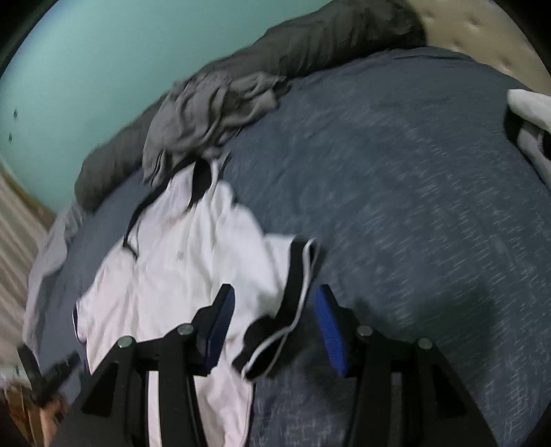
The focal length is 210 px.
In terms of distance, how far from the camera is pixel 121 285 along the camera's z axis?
0.241m

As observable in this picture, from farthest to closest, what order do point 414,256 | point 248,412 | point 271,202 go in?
point 271,202
point 414,256
point 248,412

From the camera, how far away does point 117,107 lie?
0.562 metres

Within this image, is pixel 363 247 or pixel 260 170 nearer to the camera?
pixel 363 247

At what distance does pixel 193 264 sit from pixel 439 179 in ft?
0.880

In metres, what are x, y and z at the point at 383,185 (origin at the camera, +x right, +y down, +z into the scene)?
(0.102, -0.048, 0.181)

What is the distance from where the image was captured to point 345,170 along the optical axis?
20.7 cm

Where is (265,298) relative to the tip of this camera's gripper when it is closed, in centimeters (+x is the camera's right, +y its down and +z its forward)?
(-0.9, 1.2, 3.0)

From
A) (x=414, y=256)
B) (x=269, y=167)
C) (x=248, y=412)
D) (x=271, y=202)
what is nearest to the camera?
(x=248, y=412)

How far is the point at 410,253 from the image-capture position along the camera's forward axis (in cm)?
14.3

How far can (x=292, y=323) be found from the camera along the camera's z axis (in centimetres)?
13.7

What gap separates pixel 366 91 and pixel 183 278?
1.311ft

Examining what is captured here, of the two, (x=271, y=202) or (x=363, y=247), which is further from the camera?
(x=271, y=202)

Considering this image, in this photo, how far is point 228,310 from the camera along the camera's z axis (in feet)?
0.346

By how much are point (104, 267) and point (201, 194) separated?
23.8 cm

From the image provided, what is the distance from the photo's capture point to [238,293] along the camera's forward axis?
0.172 m

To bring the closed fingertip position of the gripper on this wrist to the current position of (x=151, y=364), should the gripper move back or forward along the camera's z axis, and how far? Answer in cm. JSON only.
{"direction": "back", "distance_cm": 6.4}

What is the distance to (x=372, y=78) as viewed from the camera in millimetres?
305

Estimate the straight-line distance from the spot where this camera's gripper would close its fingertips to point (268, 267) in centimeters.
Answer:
4.5

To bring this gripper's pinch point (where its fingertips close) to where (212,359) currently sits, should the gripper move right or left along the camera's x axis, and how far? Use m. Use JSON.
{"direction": "left", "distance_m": 0.028}

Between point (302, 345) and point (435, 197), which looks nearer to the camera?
point (302, 345)

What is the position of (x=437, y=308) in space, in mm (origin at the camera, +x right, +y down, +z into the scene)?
(115, 52, 112)

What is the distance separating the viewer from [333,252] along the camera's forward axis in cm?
16.4

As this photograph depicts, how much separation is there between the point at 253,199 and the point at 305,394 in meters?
0.193

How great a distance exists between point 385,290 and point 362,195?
90 mm

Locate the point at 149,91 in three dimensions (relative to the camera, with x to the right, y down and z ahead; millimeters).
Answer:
(-477, -539, 552)

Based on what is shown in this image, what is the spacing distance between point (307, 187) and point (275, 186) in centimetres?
3.8
